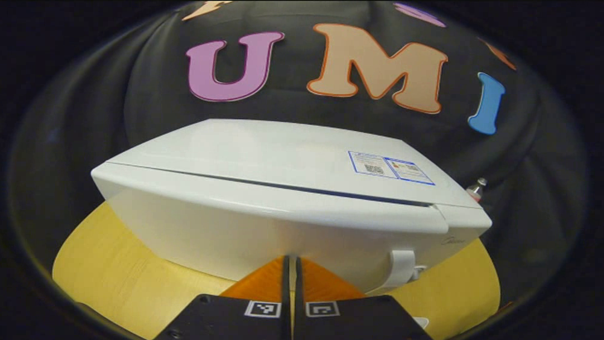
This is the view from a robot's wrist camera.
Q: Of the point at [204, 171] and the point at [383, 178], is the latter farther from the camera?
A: Yes
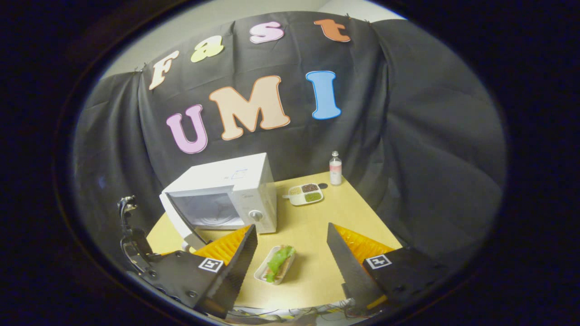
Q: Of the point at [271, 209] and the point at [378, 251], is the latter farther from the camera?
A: No
